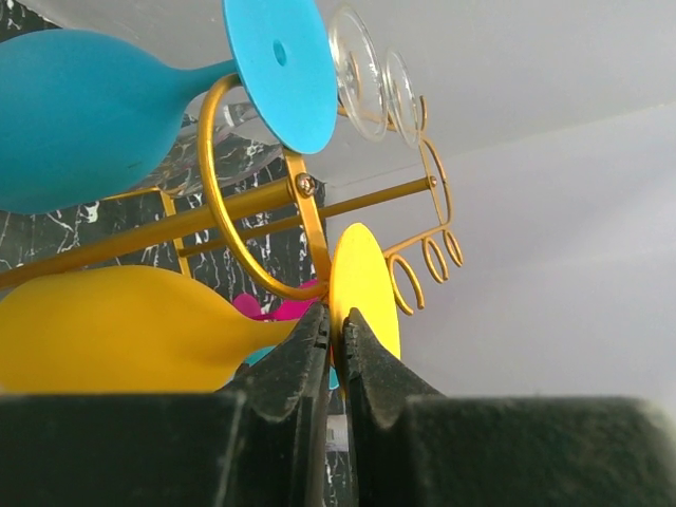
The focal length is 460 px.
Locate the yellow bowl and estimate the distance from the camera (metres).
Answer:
(93,327), 0.192 metres

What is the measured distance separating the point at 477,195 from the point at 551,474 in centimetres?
88.7

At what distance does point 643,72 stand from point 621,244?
26.6cm

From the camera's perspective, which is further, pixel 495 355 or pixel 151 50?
pixel 495 355

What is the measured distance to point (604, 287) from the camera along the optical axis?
29.35 inches

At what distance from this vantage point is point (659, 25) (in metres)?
0.583

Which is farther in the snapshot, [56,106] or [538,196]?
[538,196]

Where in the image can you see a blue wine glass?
(40, 116)

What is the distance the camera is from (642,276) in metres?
0.722

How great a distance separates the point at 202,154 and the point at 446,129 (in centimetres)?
73.2

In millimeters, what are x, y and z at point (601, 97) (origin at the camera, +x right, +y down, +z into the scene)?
(428, -253, 732)

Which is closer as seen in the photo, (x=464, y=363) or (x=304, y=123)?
(x=304, y=123)

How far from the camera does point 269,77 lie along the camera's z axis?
0.157 meters

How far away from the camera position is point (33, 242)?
40.6cm

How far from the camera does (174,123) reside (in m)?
0.201

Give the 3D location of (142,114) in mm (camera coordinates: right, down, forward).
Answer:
(-81, -58, 190)

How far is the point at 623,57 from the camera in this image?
0.637 metres

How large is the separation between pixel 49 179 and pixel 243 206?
9.4cm

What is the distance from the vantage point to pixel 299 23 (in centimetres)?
18.0
